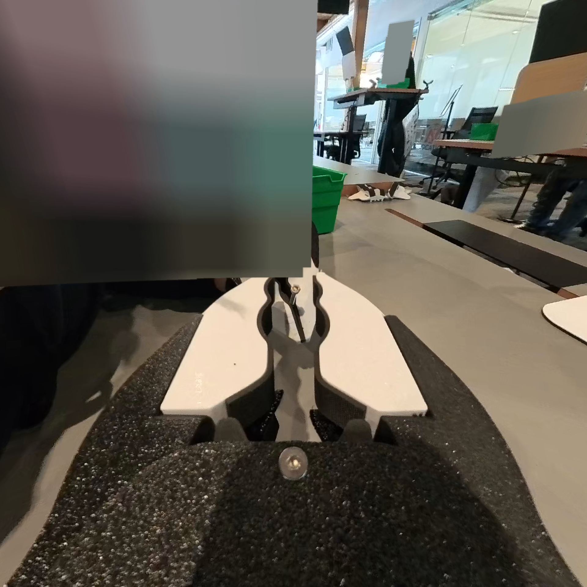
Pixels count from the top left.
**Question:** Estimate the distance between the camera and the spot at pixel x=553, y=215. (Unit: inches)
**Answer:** The depth is 102.8 in.

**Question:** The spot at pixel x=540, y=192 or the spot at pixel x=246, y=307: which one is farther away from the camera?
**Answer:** That's the spot at pixel x=540, y=192.

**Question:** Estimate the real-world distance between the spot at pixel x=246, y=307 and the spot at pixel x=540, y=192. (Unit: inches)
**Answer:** They're about 113.7 in apart.

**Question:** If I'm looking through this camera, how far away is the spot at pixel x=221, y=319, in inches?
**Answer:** Roughly 3.6 in from the viewpoint.

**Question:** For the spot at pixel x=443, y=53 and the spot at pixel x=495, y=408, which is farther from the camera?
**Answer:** I think the spot at pixel x=443, y=53.

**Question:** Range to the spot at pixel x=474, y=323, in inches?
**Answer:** That's 10.0 in.

